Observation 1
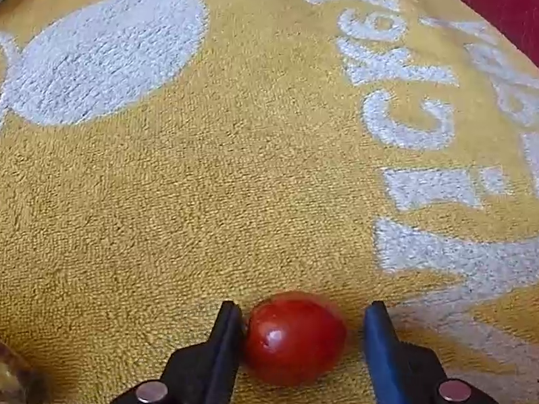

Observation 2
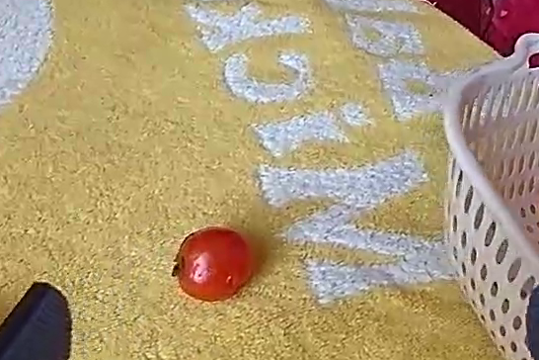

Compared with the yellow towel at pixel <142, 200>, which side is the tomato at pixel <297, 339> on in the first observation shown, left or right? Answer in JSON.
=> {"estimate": "right"}
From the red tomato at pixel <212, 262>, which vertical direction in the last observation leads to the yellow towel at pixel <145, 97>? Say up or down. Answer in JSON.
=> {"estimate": "up"}
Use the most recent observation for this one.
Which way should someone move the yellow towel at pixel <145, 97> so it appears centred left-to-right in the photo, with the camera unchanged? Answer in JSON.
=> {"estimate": "right"}
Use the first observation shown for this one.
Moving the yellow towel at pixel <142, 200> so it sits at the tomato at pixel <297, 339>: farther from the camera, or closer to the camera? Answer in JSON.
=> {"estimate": "closer"}
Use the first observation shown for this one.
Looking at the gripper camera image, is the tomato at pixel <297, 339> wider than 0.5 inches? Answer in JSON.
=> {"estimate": true}
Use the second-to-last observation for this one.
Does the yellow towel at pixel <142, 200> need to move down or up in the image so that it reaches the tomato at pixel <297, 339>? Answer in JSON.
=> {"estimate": "down"}
